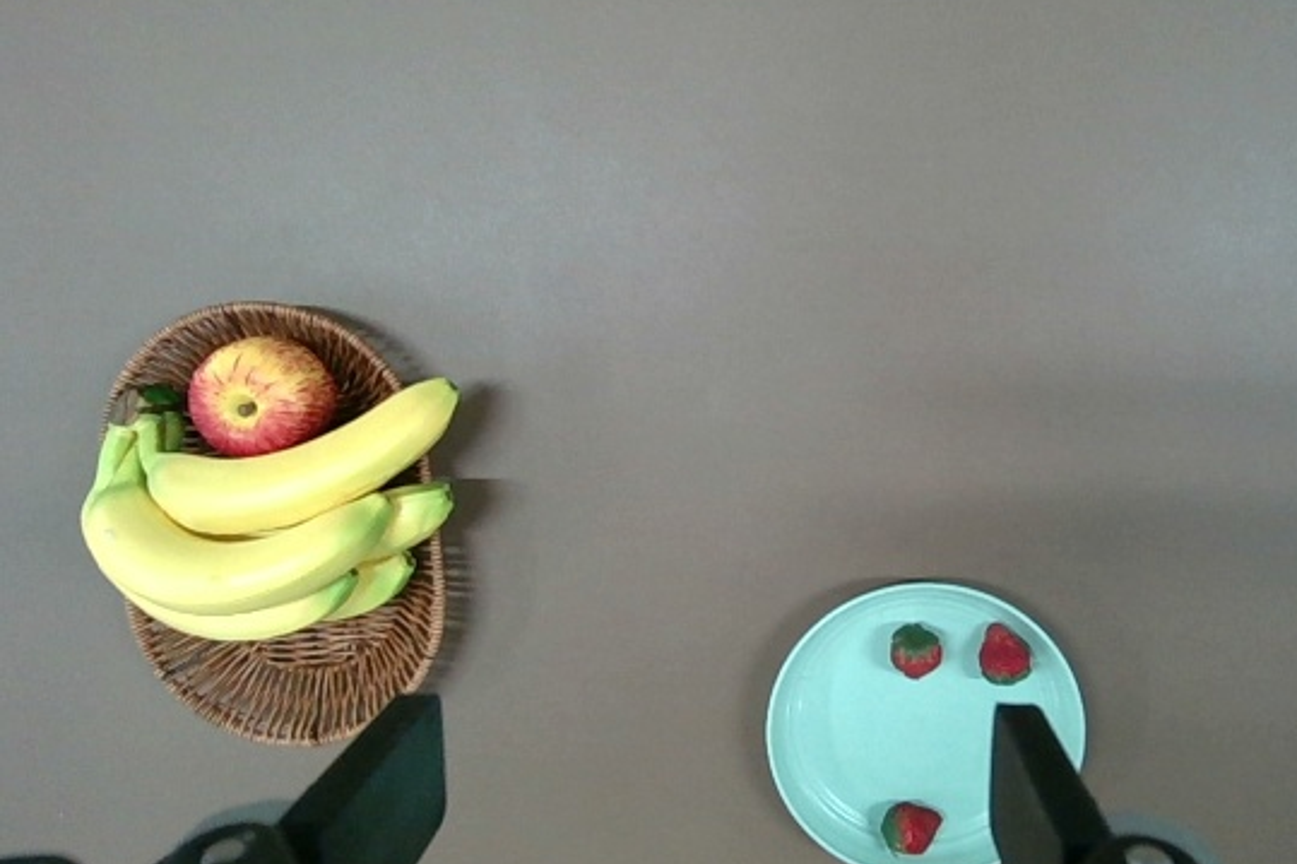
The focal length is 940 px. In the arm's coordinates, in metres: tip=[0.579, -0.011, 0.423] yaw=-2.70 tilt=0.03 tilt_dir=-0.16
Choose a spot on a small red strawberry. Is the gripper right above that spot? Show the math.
Small red strawberry: pixel (1002, 655)
Spot straight below the gripper: (779, 453)
Gap right in the picture ~ 0.136 m
Gap up in the picture ~ -0.126 m
Picture right, in the arm's axes = (cos(yaw), sin(yaw)) = (cos(-2.70), sin(-2.70)) = (-0.904, -0.427)
Picture up, in the arm's axes = (-sin(yaw), cos(yaw)) = (0.427, -0.904)
Move = gap right * picture right + gap up * picture up = 0.136 * (-0.904, -0.427) + (-0.126) * (0.427, -0.904) = (-0.177, 0.056) m
New position = tip + move = (0.579, -0.011) + (-0.177, 0.056) = (0.402, 0.045) m
Length of the move = sqrt((-0.177)**2 + 0.056**2) = 0.186 m
Lined up (within 0.02 m)? 0.186 >= 0.02, so no
